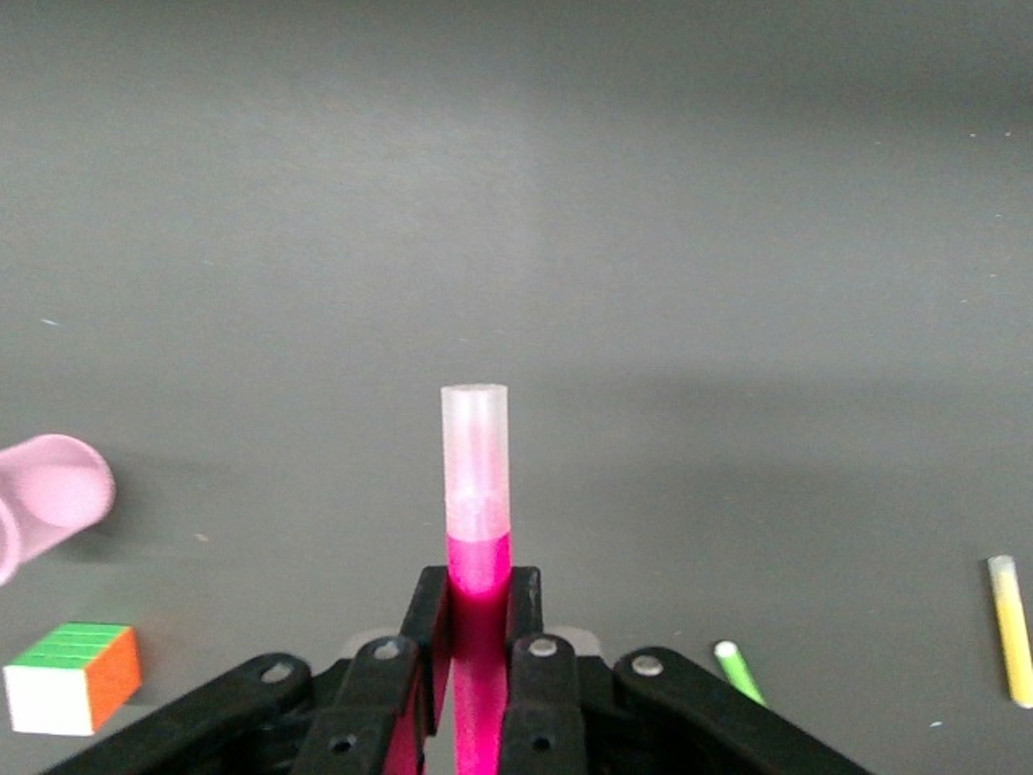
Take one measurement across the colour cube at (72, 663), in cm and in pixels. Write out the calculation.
Real size ≈ 8.8 cm
Opposite edges: (72, 624), (72, 735)
Size in the image = 735 − 624 = 111 px
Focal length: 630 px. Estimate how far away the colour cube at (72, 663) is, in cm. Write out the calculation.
Distance from the camera = focal length × real size ÷ size in the image = 630 × 8.8 ÷ 111 = 49.9 cm
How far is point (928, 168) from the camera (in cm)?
42.2
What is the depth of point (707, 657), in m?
0.52
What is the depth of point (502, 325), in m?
0.46
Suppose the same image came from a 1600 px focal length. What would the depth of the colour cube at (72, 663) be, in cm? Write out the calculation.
Distance from the camera = focal length × real size ÷ size in the image = 1600 × 8.8 ÷ 111 = 126.8 cm
